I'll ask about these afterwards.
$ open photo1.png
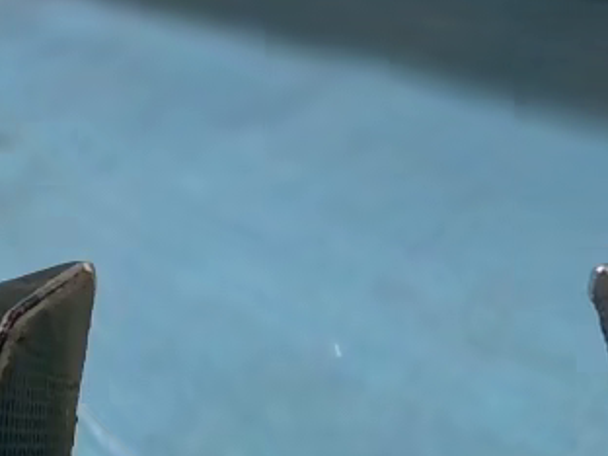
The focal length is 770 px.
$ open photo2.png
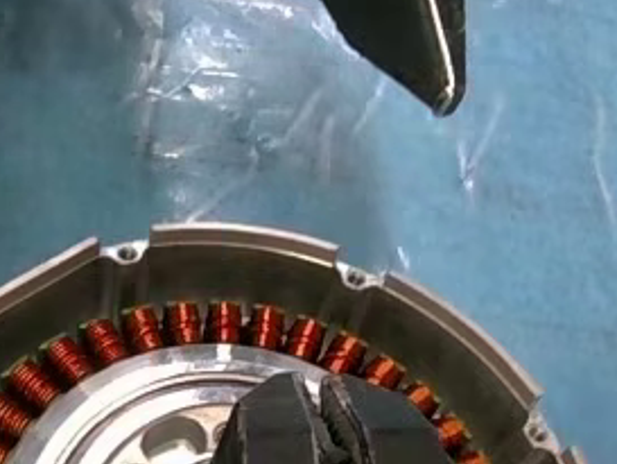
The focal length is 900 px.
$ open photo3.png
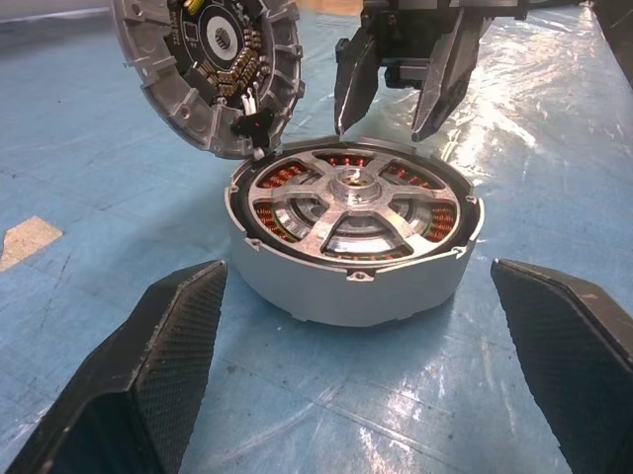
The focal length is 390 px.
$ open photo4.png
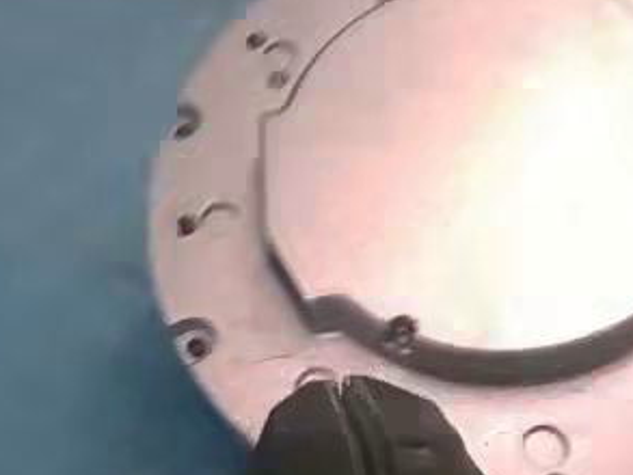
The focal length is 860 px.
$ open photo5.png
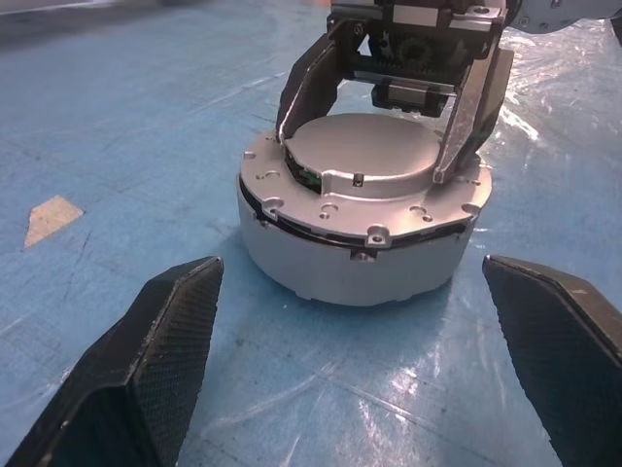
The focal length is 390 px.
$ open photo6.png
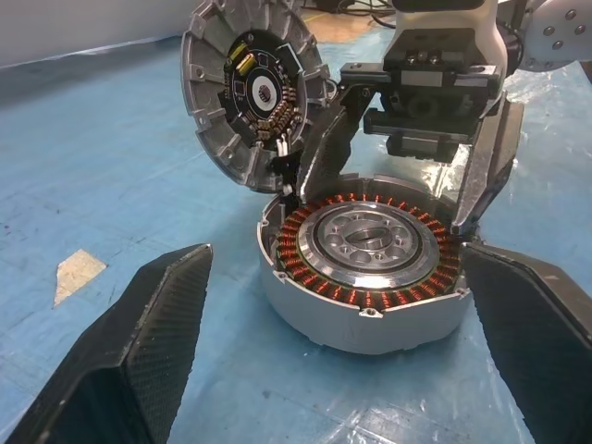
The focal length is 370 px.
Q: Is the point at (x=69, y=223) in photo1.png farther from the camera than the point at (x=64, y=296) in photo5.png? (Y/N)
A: Y
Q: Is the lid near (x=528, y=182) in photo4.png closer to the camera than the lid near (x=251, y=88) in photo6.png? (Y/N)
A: Y
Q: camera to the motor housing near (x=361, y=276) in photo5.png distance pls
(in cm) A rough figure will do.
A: 12
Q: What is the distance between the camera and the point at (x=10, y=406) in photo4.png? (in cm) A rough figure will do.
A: 14
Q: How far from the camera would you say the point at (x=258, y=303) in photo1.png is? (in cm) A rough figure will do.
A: 25
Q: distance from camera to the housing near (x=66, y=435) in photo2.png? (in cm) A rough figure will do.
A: 11
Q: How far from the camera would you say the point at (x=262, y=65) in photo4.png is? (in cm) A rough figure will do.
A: 13
